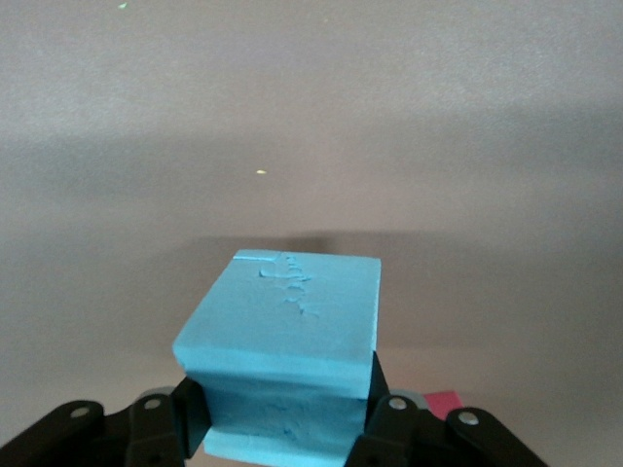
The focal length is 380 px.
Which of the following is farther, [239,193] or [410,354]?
[410,354]

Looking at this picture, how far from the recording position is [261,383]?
4.55 inches

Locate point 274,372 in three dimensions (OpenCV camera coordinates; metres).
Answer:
(-0.012, 0.040, 0.113)

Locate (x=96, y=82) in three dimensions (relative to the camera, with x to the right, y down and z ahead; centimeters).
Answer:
(-10.7, -7.6, 18.3)

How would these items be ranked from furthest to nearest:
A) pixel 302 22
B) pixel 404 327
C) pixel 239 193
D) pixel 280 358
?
pixel 404 327 → pixel 239 193 → pixel 302 22 → pixel 280 358

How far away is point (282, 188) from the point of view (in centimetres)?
19.8

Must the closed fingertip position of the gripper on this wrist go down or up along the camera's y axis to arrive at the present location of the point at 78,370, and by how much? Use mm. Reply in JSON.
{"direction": "down", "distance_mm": 21}

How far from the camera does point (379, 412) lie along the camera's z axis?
0.360 ft

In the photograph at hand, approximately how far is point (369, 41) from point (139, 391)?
0.242 meters

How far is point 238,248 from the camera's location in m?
0.208

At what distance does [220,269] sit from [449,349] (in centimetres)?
14.3

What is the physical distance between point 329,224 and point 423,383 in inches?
4.66

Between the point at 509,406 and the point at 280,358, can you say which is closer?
the point at 280,358

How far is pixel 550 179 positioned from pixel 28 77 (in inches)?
10.49

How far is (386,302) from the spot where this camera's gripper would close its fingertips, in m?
0.078

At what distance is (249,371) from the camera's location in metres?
0.114

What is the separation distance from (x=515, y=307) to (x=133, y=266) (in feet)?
0.720

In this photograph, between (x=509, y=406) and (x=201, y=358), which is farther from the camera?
(x=509, y=406)

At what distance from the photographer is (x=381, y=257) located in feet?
0.684

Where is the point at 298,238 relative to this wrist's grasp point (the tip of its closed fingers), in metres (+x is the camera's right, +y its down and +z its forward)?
(0.002, -0.062, 0.042)

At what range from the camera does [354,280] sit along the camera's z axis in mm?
141

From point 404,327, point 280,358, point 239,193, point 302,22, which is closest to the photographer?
point 280,358

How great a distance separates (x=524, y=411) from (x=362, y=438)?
0.657 feet

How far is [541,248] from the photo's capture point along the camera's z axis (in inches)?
8.07

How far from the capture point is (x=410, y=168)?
0.194m

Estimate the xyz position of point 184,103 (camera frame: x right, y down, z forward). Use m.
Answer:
(-0.064, -0.066, 0.186)

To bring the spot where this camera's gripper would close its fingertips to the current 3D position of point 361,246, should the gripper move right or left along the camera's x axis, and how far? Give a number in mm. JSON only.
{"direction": "right", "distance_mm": 36}
